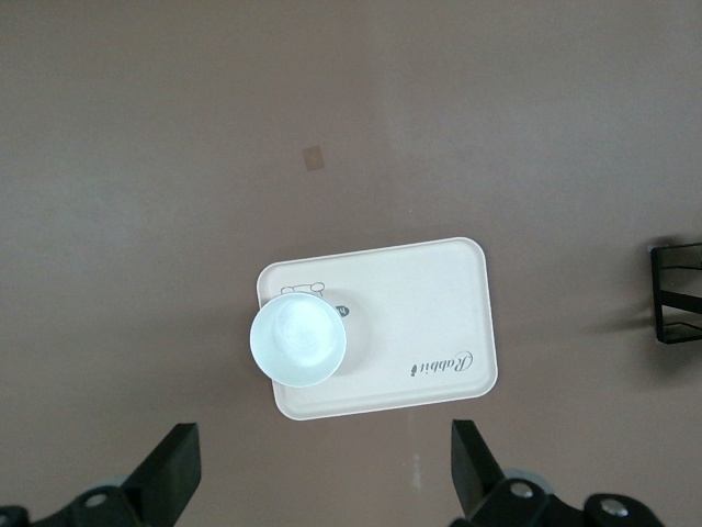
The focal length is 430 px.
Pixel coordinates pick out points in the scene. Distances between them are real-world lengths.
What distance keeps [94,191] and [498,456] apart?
665mm

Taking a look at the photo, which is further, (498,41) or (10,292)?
(10,292)

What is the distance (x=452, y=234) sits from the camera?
0.57m

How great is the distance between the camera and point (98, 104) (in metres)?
0.56

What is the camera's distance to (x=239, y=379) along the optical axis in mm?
591

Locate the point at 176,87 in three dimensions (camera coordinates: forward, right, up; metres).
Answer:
(0.556, -0.235, 0.238)

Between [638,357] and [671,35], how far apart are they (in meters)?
0.42

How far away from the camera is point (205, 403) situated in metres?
0.59

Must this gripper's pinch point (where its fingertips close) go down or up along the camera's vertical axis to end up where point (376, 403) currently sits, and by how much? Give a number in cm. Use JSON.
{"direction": "down", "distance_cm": 12.5}

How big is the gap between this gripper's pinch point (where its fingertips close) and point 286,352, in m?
0.41

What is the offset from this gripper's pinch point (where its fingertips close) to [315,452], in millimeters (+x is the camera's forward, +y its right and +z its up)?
(435, -45, -199)

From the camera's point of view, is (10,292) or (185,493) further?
(10,292)

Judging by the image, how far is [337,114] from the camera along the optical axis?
55.6 centimetres

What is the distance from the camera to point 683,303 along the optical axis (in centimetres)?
52.2

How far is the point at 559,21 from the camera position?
1.775 feet

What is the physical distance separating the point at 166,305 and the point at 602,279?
0.60m

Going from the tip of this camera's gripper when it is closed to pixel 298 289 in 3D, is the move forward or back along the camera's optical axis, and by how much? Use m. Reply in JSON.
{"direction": "forward", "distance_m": 0.412}

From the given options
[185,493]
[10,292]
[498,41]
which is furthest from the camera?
[10,292]

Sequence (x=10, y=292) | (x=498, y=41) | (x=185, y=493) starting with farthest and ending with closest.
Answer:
(x=10, y=292), (x=498, y=41), (x=185, y=493)

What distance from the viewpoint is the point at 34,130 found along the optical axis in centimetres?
56.3

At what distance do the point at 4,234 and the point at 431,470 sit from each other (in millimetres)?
675

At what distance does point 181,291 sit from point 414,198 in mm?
340

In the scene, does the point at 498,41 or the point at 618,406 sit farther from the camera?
the point at 618,406

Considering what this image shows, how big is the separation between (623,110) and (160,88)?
1.993ft

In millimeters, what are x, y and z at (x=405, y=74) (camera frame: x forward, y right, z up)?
(550, 66, 252)

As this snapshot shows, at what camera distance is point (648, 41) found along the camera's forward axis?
1.777 ft

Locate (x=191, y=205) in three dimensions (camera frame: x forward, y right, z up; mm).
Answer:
(570, -219, 84)
